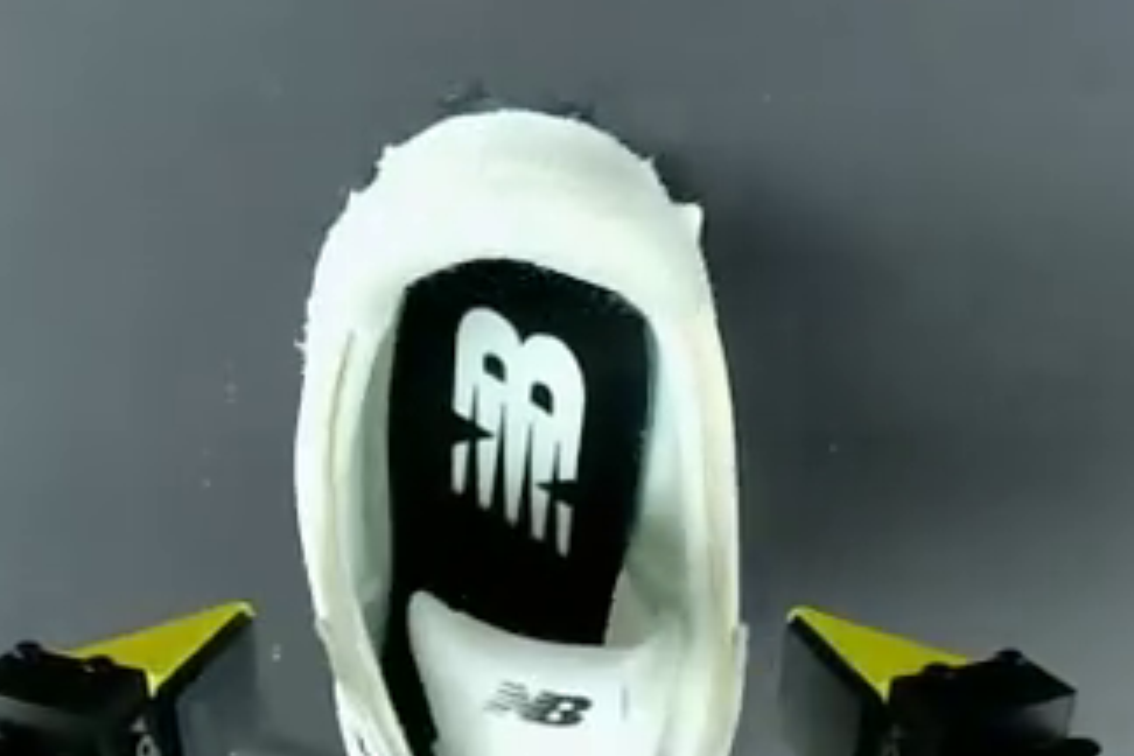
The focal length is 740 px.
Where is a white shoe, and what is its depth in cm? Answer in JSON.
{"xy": [512, 453], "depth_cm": 16.4}
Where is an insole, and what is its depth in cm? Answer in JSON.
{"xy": [523, 365], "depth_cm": 15.8}
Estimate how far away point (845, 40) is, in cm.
18.8
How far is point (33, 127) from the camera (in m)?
0.192
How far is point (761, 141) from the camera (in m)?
0.195
